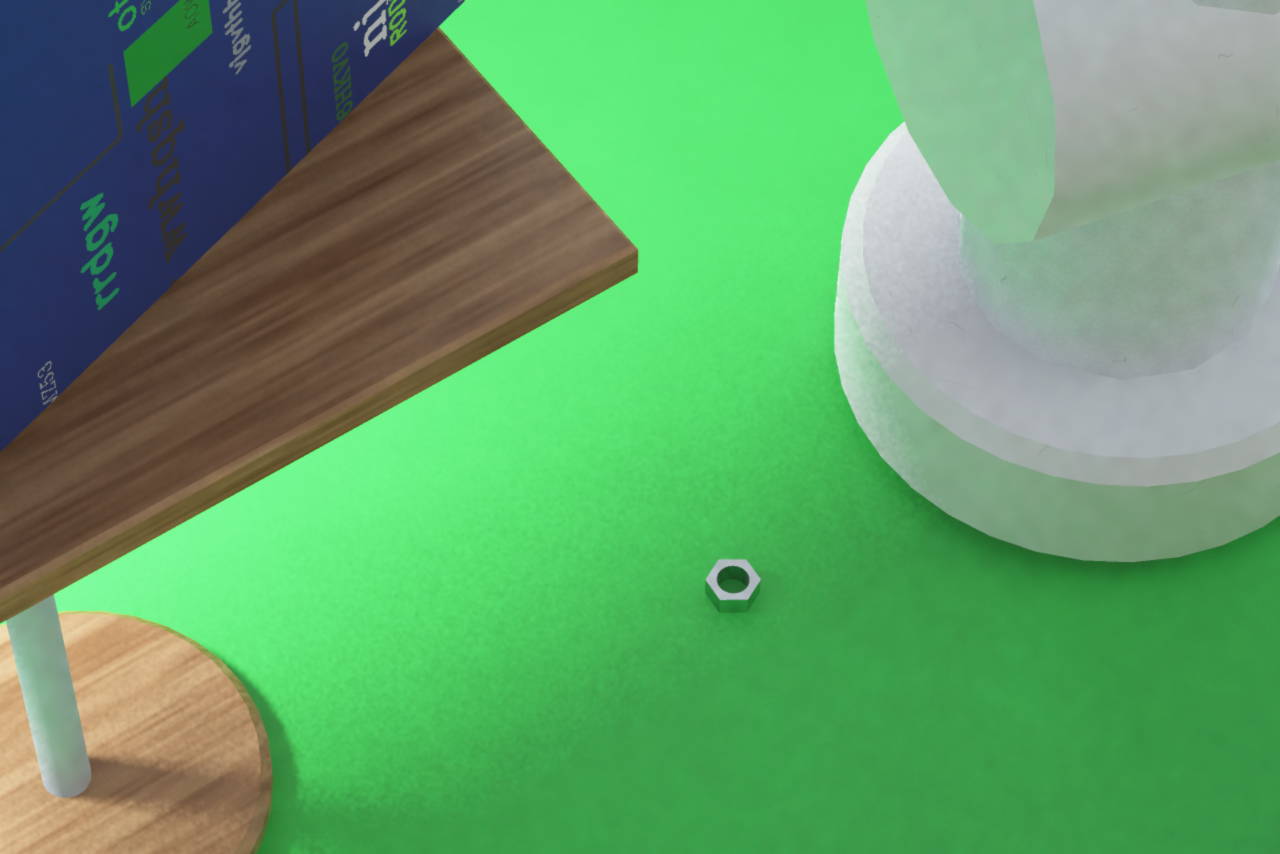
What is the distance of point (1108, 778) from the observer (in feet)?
2.360

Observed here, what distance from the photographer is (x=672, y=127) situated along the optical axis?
0.814m

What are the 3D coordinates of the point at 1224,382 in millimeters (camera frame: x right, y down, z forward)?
(116, -9, 732)

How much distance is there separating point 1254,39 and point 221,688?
23.6cm

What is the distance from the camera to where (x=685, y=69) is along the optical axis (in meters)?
0.824

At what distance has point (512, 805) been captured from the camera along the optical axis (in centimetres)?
71.4

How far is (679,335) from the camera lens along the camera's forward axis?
0.780 m

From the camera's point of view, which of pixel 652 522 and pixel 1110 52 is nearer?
pixel 1110 52

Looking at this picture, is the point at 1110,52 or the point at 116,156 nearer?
the point at 116,156

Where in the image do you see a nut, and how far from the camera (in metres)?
(732, 573), 0.743 metres

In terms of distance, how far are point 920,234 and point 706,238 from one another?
6.1 cm

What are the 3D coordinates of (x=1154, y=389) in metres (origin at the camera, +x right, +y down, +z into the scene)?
(0.102, -0.007, 0.731)

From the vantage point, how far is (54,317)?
55.2cm

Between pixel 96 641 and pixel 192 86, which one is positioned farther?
pixel 96 641

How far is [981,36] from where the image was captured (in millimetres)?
655

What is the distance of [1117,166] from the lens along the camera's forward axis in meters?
0.648

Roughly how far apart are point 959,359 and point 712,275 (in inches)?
2.99
